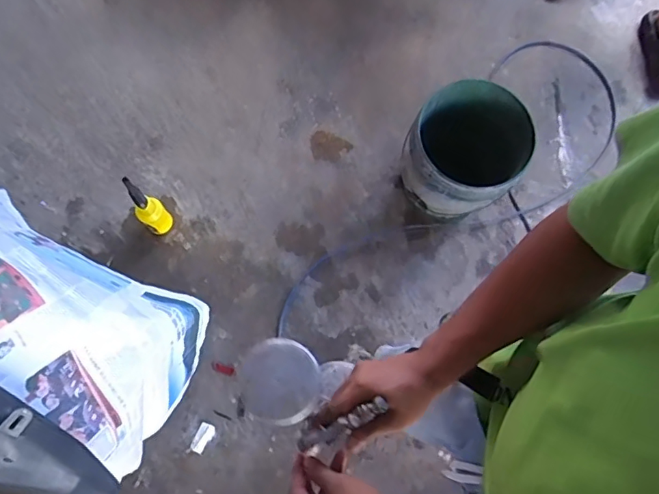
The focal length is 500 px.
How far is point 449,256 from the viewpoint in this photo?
5.163ft

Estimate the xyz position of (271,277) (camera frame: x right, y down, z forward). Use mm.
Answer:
(-174, 93, 1507)

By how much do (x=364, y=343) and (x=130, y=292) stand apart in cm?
65.9

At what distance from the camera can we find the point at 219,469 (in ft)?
4.510

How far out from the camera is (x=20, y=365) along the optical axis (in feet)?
2.823

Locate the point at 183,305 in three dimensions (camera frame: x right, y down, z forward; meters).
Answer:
(-0.355, 0.143, 1.208)

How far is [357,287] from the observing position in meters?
1.512

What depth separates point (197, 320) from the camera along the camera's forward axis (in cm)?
123.9

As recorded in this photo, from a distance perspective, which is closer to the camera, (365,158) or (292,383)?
(292,383)

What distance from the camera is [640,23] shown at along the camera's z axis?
197.6 cm

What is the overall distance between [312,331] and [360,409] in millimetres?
910

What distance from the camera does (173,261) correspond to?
5.027ft

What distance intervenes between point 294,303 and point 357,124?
64.9cm

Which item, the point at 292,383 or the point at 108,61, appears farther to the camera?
the point at 108,61

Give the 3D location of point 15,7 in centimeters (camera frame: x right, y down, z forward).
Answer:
(-112.0, -85.4, 179.7)

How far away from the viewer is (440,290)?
1531mm

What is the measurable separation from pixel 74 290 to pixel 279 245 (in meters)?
0.654

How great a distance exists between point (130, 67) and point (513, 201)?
4.434 ft

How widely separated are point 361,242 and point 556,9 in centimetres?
122.9

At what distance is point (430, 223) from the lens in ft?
5.137

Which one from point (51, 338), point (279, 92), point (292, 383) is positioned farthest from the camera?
point (279, 92)

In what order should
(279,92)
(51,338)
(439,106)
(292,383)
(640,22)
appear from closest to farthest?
1. (292,383)
2. (51,338)
3. (439,106)
4. (279,92)
5. (640,22)
